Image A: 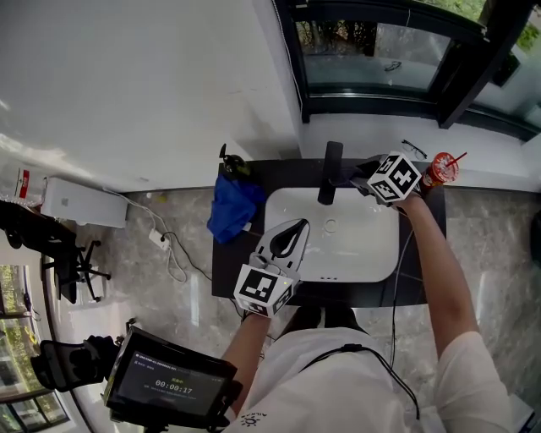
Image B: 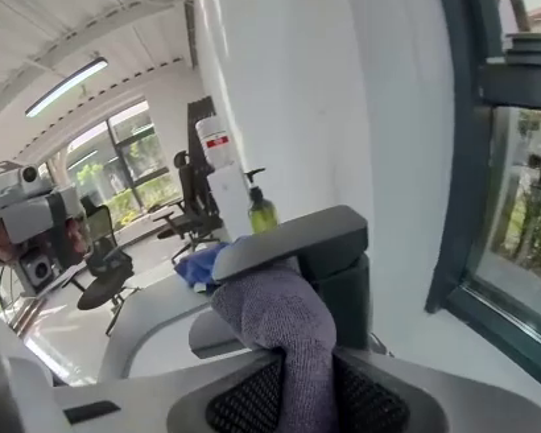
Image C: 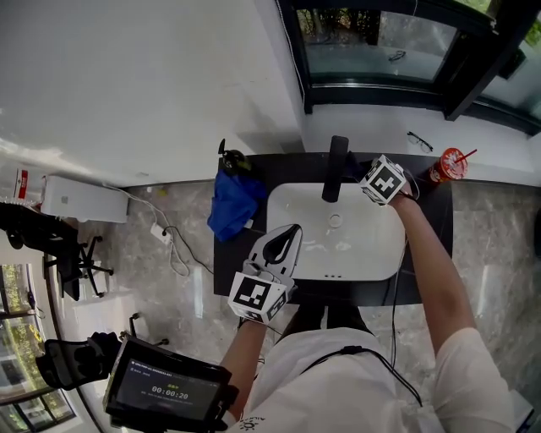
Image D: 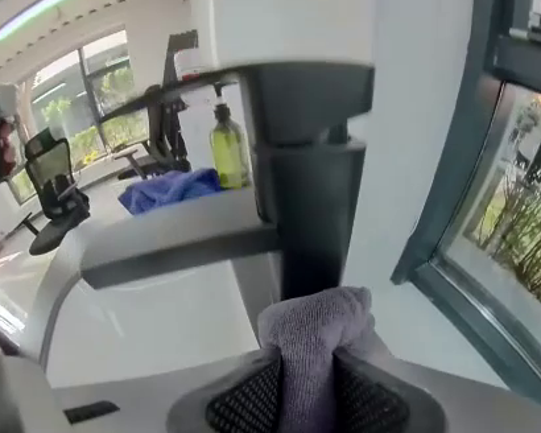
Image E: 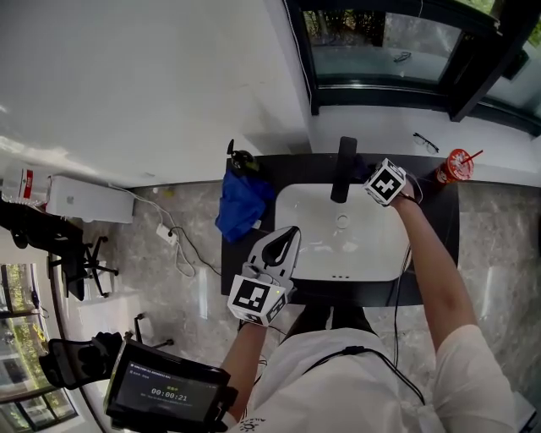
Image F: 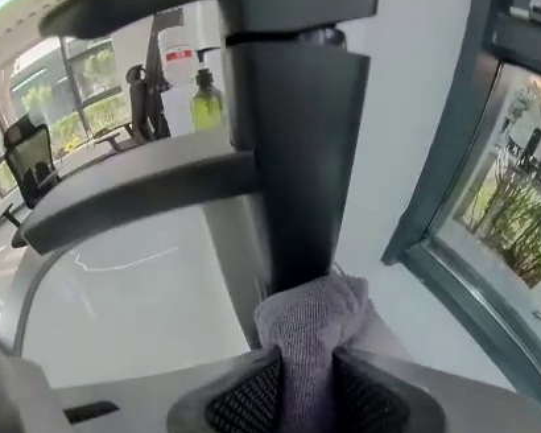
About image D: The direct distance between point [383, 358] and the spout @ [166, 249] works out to 0.113 m.
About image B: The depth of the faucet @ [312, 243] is 0.105 m.
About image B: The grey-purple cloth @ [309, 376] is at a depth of 0.078 m.
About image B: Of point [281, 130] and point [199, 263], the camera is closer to point [199, 263].
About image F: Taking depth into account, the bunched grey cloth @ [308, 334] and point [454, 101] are 0.443 m apart.
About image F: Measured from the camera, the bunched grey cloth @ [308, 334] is 0.089 m away.
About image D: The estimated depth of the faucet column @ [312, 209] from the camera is 0.083 m.
